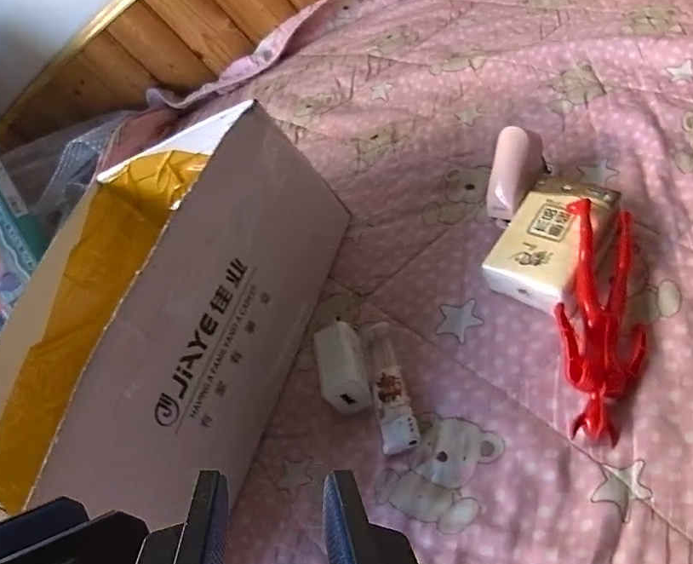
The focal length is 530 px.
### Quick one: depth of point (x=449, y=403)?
It's roughly 0.261 metres from the lens.

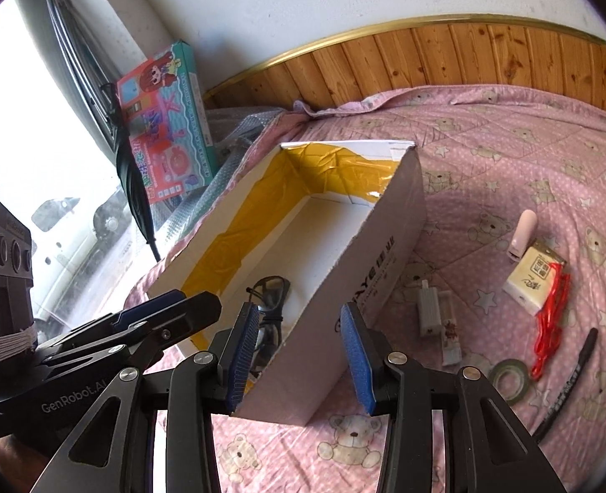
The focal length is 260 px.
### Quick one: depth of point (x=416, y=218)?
It's roughly 0.287 metres from the lens.

